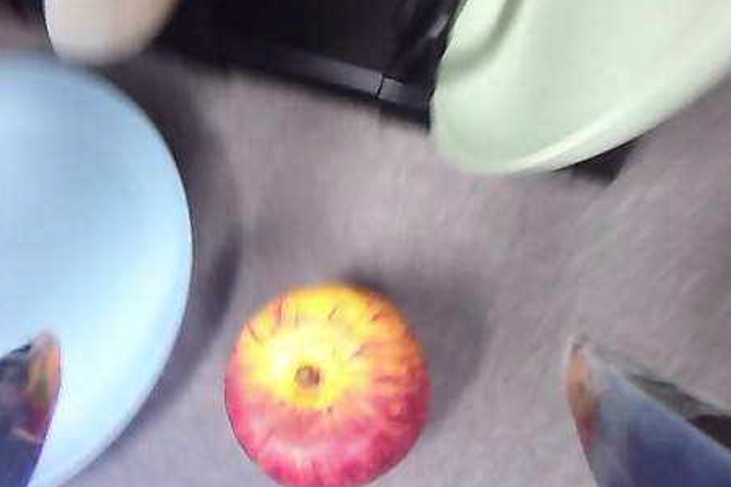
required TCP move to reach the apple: right: 4 mm / down: 66 mm / forward: 84 mm
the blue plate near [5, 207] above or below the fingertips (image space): above
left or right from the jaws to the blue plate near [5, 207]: left
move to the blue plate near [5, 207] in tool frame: left: 145 mm / down: 49 mm / forward: 208 mm
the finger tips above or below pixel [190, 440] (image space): above
